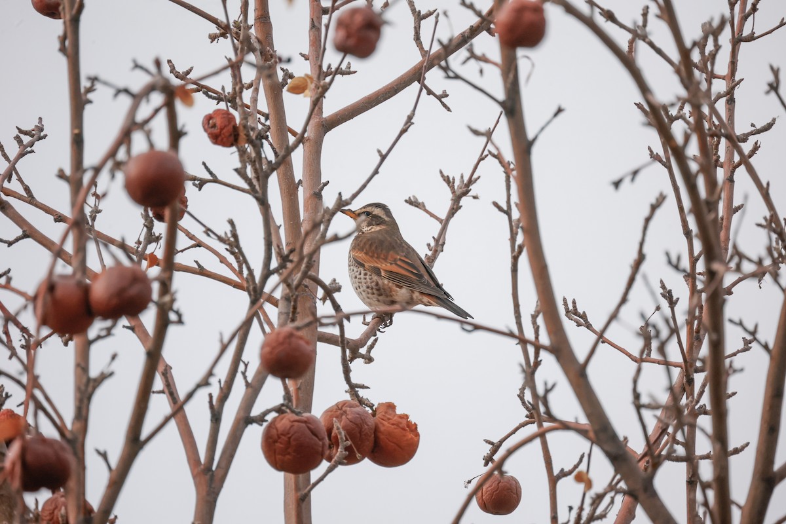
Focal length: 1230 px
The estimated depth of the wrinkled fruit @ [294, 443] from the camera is 136.4 cm.
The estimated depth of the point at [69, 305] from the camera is 121.6 cm.
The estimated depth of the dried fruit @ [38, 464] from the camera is 121.7 cm.
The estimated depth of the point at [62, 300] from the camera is 121.5 cm.
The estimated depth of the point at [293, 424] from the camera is 136.8 cm.
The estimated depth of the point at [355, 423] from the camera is 146.9 cm.
